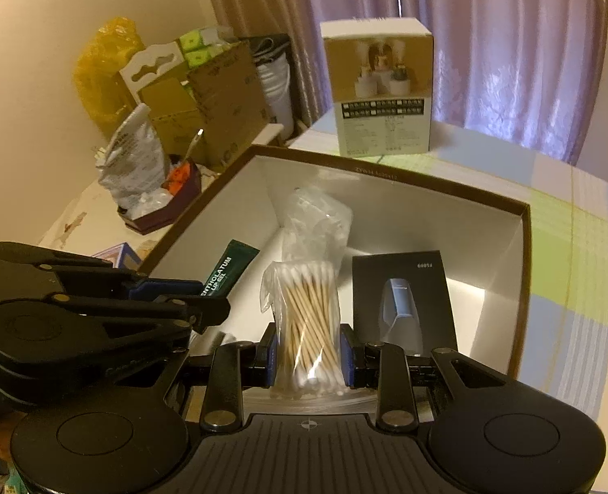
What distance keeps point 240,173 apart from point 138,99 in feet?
3.457

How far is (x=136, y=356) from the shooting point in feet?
0.275

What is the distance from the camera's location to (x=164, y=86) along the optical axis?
0.821m

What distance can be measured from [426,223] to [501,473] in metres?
0.217

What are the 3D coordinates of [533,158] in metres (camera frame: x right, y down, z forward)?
(0.362, -0.144, 0.363)

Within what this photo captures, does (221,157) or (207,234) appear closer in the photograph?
(207,234)

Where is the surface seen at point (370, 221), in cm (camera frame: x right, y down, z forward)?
(5.9, -2.3, 26.4)

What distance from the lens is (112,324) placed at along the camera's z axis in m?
0.090

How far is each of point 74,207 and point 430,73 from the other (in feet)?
4.955

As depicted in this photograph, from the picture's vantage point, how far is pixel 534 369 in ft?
0.645

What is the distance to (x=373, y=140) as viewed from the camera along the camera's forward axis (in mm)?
394

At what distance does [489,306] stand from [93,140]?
1.643 meters

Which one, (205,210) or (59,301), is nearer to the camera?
(59,301)

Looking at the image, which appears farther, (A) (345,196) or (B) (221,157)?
(B) (221,157)

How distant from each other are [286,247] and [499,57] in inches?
47.79

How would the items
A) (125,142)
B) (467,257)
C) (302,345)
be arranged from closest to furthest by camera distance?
(302,345)
(467,257)
(125,142)

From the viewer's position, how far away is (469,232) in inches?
8.44

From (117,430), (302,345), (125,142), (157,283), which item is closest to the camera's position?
(117,430)

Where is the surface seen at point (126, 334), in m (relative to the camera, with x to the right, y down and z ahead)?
(-0.065, 0.031, 0.093)

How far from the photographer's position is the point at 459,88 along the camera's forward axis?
1054 millimetres

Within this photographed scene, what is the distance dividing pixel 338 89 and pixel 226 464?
38.0 cm

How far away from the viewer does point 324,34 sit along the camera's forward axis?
291 mm

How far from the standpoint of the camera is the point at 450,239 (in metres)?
0.231
